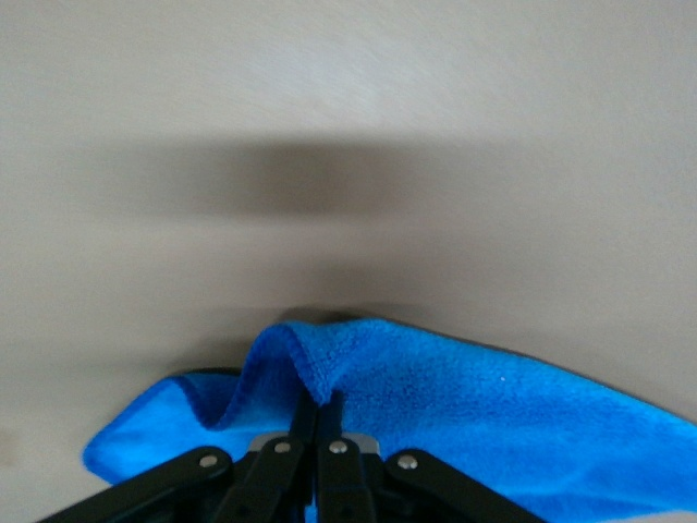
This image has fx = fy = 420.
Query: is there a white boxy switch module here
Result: No.
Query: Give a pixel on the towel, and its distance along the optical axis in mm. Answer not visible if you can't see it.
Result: <459, 404>, 178 millimeters
